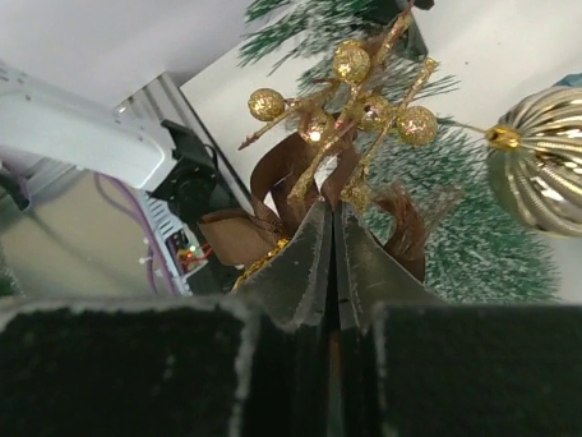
| the glittery gold ball near <417, 127> measured width | 14 mm. |
| the brown ribbon near <290, 156> to the glittery gold ball near <417, 127> straight line | 43 mm. |
